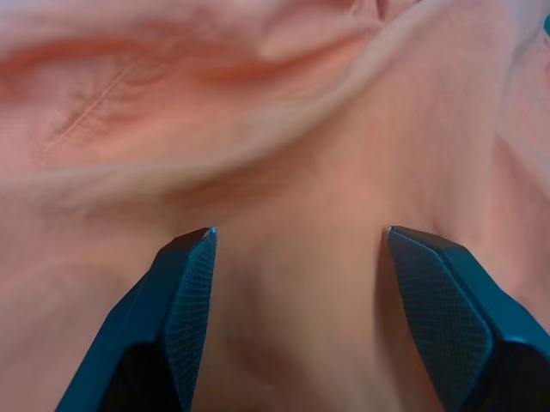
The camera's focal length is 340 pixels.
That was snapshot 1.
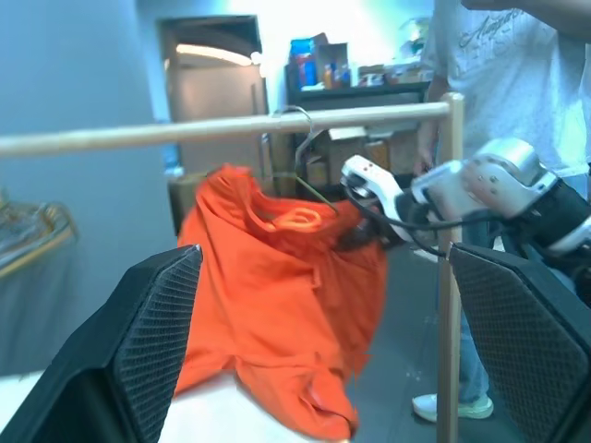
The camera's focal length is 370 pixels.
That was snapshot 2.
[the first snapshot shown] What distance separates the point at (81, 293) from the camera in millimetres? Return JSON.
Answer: {"estimate_mm": 89}
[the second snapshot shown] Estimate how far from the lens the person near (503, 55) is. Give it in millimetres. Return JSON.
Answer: {"estimate_mm": 802}
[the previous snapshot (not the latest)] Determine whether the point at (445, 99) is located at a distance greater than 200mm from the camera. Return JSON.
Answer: {"estimate": false}
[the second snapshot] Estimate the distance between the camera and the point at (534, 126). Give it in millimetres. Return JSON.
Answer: {"estimate_mm": 785}
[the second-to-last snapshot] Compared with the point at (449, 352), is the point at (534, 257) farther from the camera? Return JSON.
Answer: {"estimate": true}
